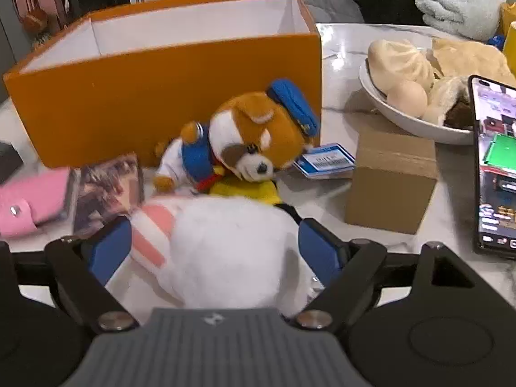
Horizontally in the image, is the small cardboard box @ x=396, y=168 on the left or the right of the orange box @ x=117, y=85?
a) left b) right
b
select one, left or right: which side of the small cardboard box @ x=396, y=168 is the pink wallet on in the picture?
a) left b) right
a
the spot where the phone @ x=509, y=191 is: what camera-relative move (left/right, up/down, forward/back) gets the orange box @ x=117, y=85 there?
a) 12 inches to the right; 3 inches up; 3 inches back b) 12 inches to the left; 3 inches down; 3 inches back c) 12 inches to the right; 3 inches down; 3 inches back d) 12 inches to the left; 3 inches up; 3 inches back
c
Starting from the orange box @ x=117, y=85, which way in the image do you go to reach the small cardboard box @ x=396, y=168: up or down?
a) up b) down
b
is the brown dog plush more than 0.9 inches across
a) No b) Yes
b
